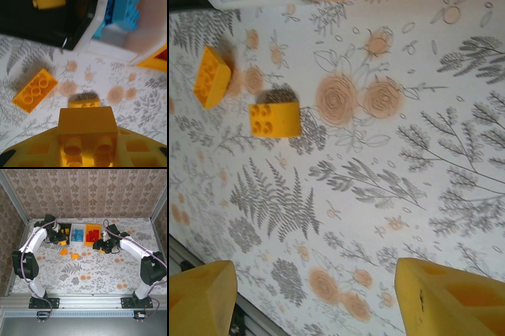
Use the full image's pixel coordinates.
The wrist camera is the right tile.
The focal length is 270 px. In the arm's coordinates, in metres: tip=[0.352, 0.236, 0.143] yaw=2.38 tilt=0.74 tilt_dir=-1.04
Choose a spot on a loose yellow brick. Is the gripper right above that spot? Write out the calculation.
Loose yellow brick: pixel (213, 66)
Where the gripper would land: (437, 181)
Gap right in the image: about -0.231 m
Gap up in the image: about 0.091 m
Image right, in the arm's axes = (cos(yaw), sin(yaw)) = (cos(2.38), sin(2.38)) = (-0.724, 0.690)
Image up, in the arm's axes = (-sin(yaw), cos(yaw)) = (-0.690, -0.724)
Move = gap right * image right + gap up * image up = -0.231 * (-0.724, 0.690) + 0.091 * (-0.690, -0.724) = (0.104, -0.225) m
Target = tip + move = (0.352, 0.236) + (0.104, -0.225) = (0.456, 0.011) m
Distance to move = sqrt(0.104^2 + (-0.225)^2) = 0.248 m
Lined up (within 0.02 m)? 0.248 >= 0.02, so no
